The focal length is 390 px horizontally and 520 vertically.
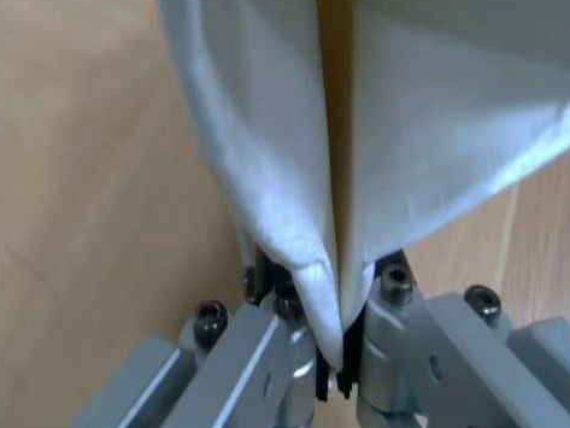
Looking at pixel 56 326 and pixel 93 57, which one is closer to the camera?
pixel 56 326

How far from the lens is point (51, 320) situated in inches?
5.50

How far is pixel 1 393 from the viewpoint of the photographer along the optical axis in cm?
13.2

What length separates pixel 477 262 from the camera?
0.502ft

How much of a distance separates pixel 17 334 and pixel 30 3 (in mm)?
124

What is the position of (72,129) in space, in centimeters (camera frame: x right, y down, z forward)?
(-9.2, -2.8, 16.3)

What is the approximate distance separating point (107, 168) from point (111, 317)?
47mm

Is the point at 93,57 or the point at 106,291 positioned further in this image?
the point at 93,57

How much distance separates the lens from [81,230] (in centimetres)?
15.0

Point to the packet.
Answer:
(419, 76)

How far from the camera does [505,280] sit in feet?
0.496

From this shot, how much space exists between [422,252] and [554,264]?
0.051 m

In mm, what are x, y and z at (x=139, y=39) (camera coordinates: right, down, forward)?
(-70, -63, 179)

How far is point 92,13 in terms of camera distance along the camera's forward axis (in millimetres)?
183

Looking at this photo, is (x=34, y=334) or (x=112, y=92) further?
(x=112, y=92)

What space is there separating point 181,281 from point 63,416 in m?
0.051

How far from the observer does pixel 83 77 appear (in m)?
0.171

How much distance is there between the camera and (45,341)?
5.41 inches
